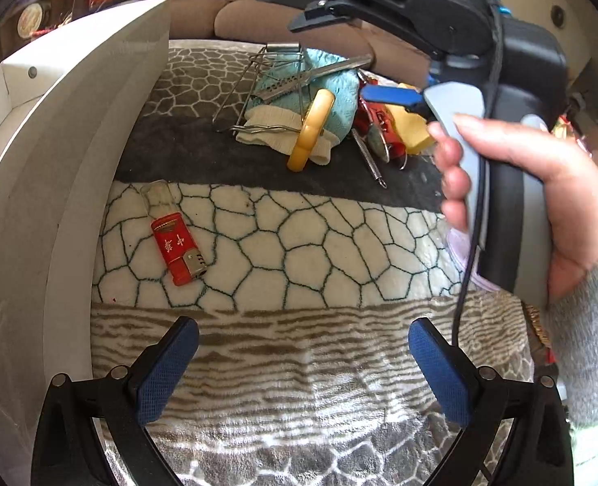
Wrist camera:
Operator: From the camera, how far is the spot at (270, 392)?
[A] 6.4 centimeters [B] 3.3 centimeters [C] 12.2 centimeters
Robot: [C]
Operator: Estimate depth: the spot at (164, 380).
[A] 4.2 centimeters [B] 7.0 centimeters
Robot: [B]
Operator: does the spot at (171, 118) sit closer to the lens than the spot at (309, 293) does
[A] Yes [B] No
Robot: [B]
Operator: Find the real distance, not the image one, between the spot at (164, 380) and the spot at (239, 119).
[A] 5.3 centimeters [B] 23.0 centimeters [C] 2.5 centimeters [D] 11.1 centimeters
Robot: [B]
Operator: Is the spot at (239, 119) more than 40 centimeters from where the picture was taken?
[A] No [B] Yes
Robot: [A]
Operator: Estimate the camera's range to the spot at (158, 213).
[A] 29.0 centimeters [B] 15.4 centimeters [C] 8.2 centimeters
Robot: [B]
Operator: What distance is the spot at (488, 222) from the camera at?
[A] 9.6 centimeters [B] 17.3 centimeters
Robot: [A]
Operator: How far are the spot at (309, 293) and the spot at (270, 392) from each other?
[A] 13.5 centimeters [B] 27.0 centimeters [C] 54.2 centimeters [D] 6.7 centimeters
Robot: [D]
